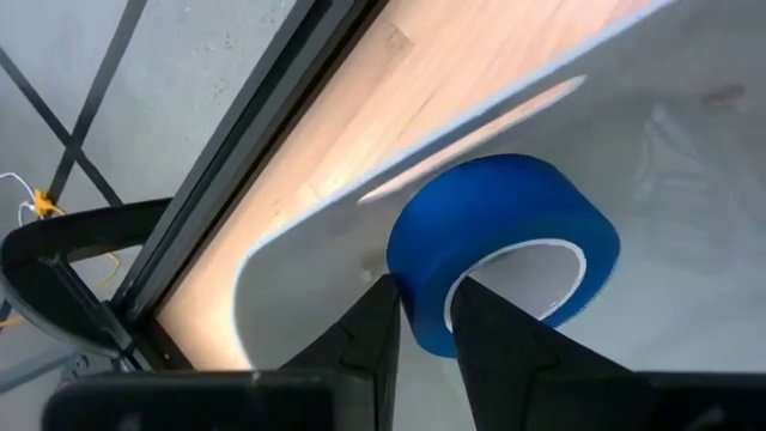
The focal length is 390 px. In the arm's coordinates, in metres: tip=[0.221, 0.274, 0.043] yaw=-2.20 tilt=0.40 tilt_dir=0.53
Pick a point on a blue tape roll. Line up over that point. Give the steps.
Blue tape roll: pixel (503, 244)
Spot straight below the gripper: (421, 287)
Error right in the picture: about 0.022 m
Error up in the picture: about 0.016 m
Picture right, in the arm's axes = (cos(yaw), sin(yaw)) = (cos(-2.20), sin(-2.20)) = (-0.589, -0.808)
Picture up, in the arm's axes = (-sin(yaw), cos(yaw)) = (0.808, -0.589)
Move = error right * picture right + error up * picture up = 0.022 * (-0.589, -0.808) + 0.016 * (0.808, -0.589) = (0.000, -0.027) m
Target = tip + move = (0.221, 0.274) + (0.000, -0.027) = (0.221, 0.247) m
Length of the move = sqrt(0.000^2 + (-0.027)^2) = 0.027 m
Lined up before the move (within 0.02 m)? 0.027 >= 0.02, so no
